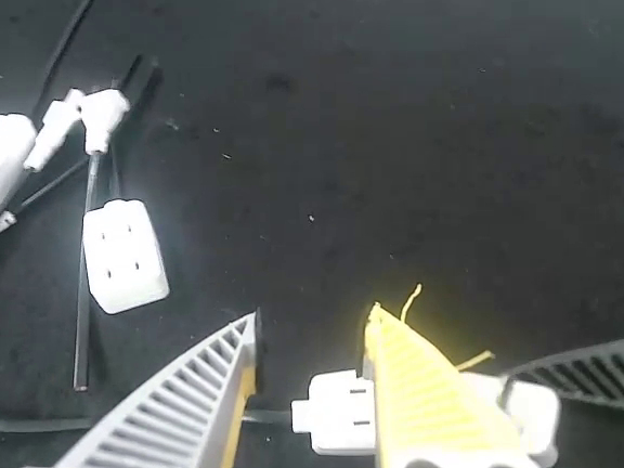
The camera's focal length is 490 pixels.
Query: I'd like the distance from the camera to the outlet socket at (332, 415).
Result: 19.8 cm
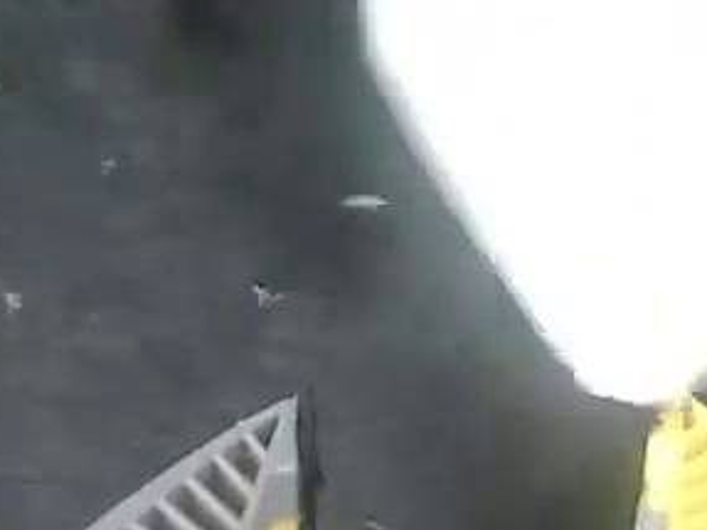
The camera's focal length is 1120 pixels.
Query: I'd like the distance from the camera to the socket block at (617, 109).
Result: 12.7 cm
